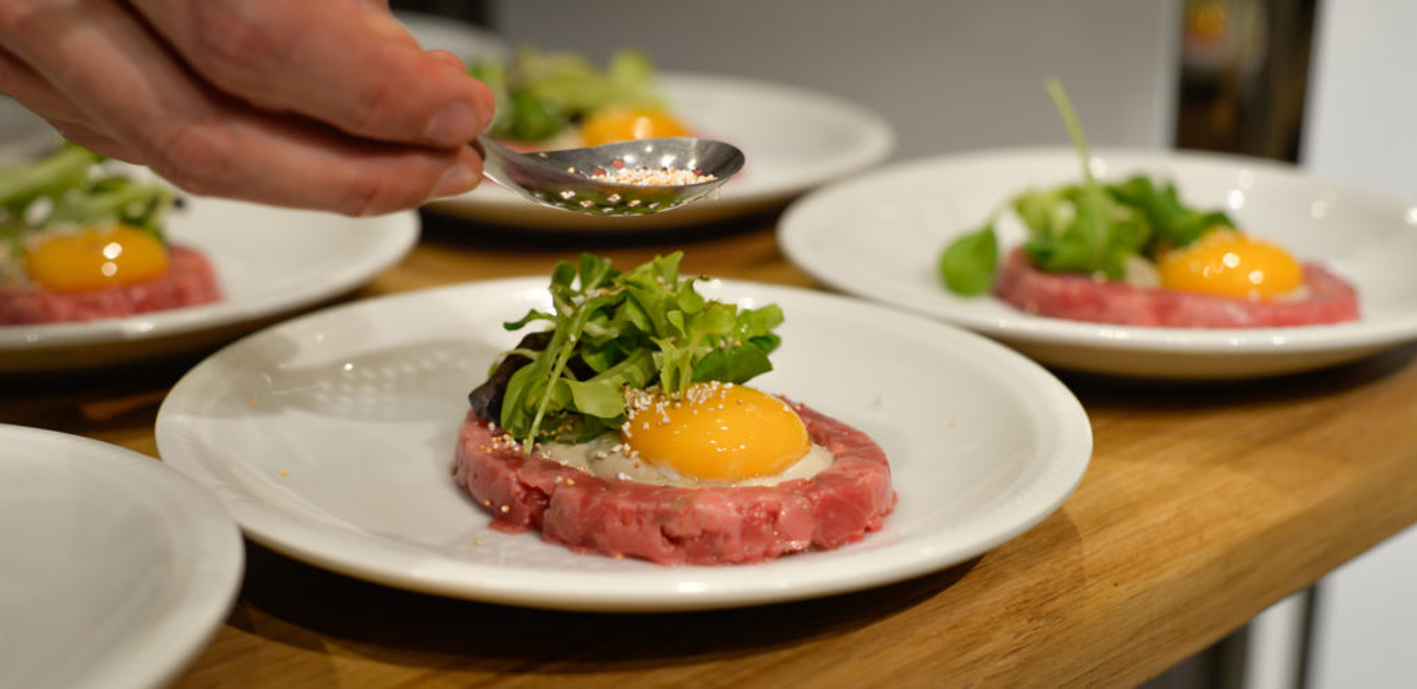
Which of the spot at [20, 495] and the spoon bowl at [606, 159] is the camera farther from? the spoon bowl at [606, 159]
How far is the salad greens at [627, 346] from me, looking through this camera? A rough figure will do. approx. 54 centimetres
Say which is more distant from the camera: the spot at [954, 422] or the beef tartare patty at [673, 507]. the spot at [954, 422]
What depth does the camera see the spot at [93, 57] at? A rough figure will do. approx. 42 centimetres
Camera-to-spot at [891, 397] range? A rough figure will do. approx. 59 centimetres
